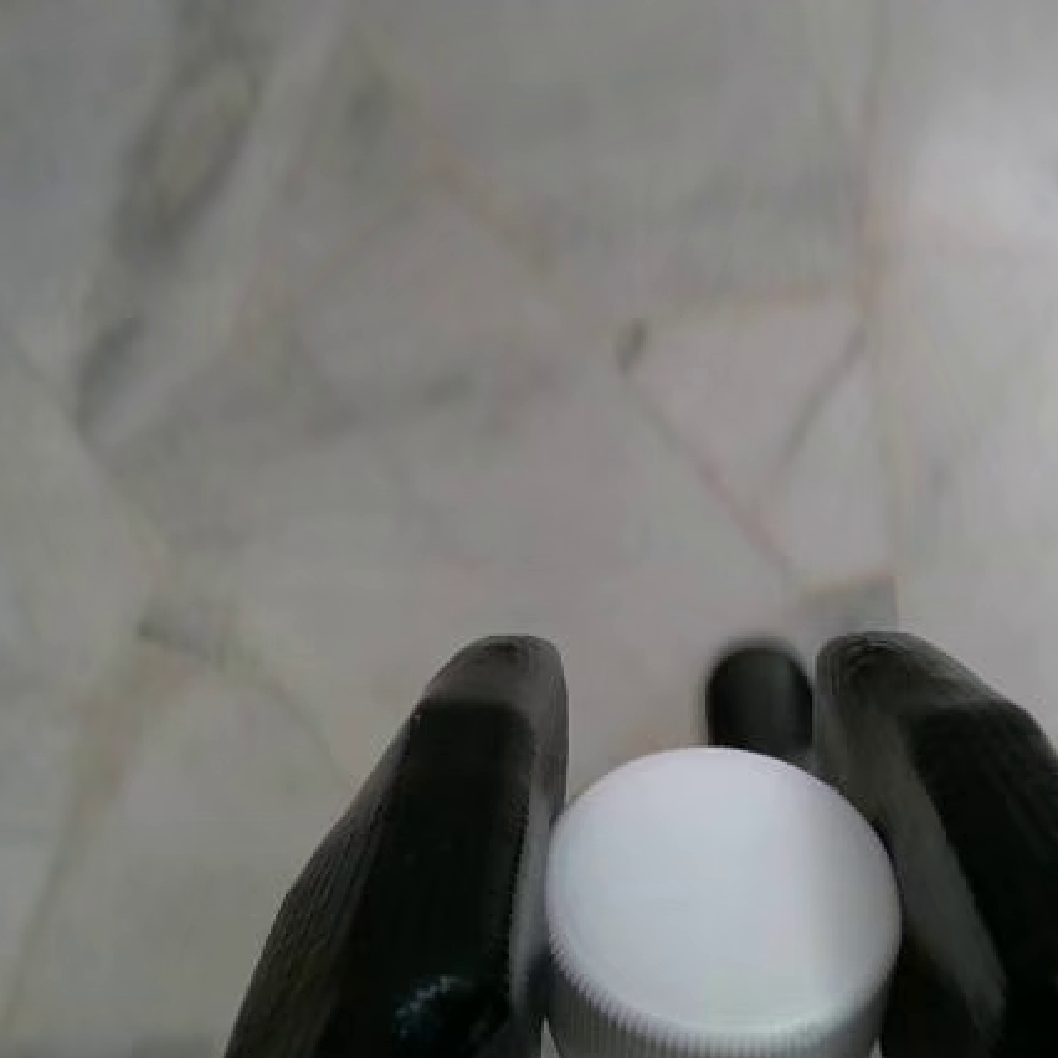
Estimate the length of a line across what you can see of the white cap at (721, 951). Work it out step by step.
Physical span ≈ 2.5 cm
Opposite edges: (552, 951), (895, 951)
Span in pixels = 895 − 552 = 343 px
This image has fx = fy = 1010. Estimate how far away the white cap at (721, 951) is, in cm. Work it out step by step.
Distance from the camera = focal length × physical span / span in pixels = 1010 × 2.5 / 343 = 7.4 cm
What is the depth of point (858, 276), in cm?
67.8
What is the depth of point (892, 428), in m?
0.665
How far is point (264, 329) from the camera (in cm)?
72.7
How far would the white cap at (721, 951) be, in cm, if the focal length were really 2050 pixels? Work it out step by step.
Distance from the camera = focal length × physical span / span in pixels = 2050 × 2.5 / 343 = 14.9 cm
